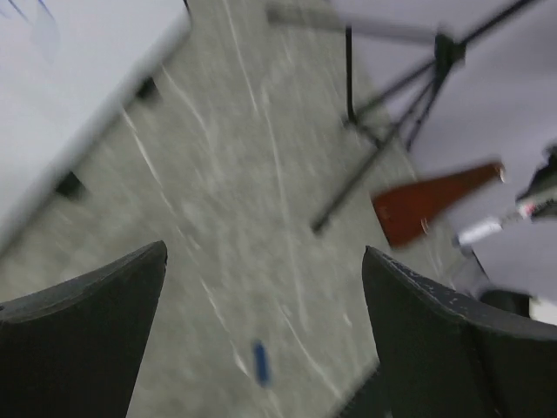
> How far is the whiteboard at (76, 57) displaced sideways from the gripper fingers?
18.2cm to the left
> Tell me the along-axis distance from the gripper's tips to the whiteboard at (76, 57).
22.2cm
